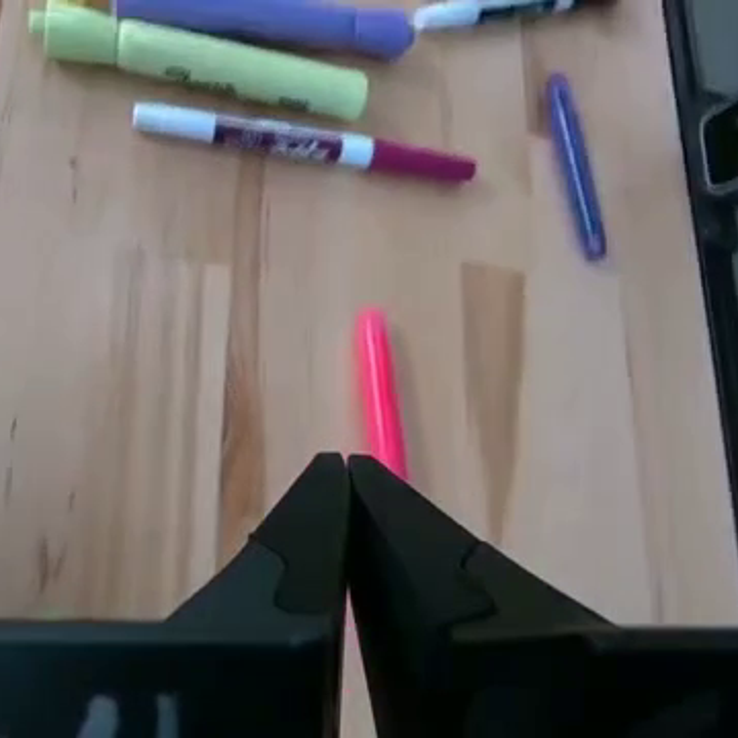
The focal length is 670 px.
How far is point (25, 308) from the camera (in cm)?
20.9
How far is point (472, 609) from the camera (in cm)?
6.0
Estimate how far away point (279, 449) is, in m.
0.225
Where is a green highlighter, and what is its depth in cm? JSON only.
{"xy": [218, 64], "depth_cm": 23.8}
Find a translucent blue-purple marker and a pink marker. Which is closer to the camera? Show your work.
Translucent blue-purple marker: pixel (568, 140), depth ≈ 29.8 cm
Pink marker: pixel (259, 134), depth ≈ 24.4 cm
Depths: 24.4 < 29.8
Closer to the camera: pink marker
